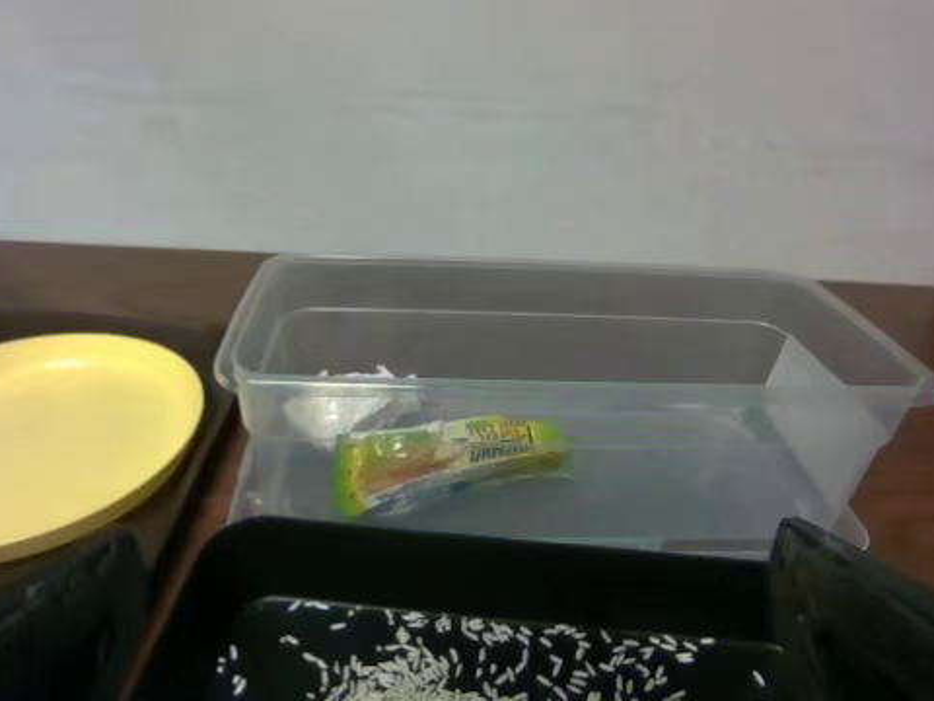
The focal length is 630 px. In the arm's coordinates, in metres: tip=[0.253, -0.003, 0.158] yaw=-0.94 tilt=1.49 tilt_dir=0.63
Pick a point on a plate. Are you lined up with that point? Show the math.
Plate: at (14, 444)
Where the gripper would land if lowered vertically: below the picture
Error right in the picture: about -0.236 m
Error up in the picture: about 0.212 m
Picture right, in the arm's axes = (cos(yaw), sin(yaw)) = (cos(-0.94), sin(-0.94)) = (0.590, -0.808)
Picture up, in the arm's axes = (-sin(yaw), cos(yaw)) = (0.808, 0.590)
Move = error right * picture right + error up * picture up = -0.236 * (0.590, -0.808) + 0.212 * (0.808, 0.590) = (0.032, 0.316) m
Target = tip + move = (0.253, -0.003) + (0.032, 0.316) = (0.285, 0.313) m
Distance to move = sqrt(0.032^2 + 0.316^2) = 0.318 m
Lined up (within 0.02 m)? 0.318 >= 0.02, so no
